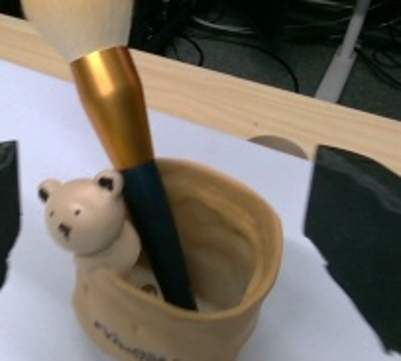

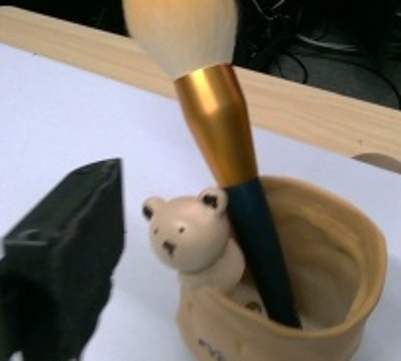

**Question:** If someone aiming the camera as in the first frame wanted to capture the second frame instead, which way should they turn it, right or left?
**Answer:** Left.

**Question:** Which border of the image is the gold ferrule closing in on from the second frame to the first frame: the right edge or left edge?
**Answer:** Left edge.

